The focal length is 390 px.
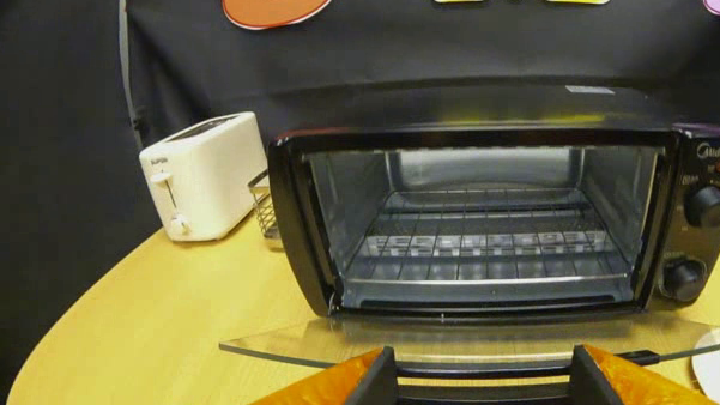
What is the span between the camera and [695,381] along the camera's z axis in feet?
0.518

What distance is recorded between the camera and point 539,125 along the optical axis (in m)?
0.192

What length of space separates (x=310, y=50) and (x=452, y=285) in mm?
550

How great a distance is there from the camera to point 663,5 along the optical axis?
16.72 inches

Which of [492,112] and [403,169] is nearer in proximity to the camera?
[492,112]

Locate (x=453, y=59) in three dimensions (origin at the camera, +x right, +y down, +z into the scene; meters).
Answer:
(0.140, -0.271, 0.581)

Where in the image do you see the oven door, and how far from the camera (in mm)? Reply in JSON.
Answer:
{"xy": [475, 345], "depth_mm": 262}

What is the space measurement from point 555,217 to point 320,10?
0.563m

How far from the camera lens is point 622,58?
49.0 cm

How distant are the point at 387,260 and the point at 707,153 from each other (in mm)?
266

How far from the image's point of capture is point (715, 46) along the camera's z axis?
411 millimetres

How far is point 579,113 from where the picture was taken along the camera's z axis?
21.1 centimetres

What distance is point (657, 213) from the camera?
0.615 feet

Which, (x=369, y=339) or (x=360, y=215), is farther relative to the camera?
(x=360, y=215)

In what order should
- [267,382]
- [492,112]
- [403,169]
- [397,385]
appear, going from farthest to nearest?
[403,169], [267,382], [492,112], [397,385]

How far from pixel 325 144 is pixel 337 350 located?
0.597 ft

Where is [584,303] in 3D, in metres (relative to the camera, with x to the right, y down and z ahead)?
(0.158, 0.087, 0.235)

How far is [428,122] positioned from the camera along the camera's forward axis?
0.220m
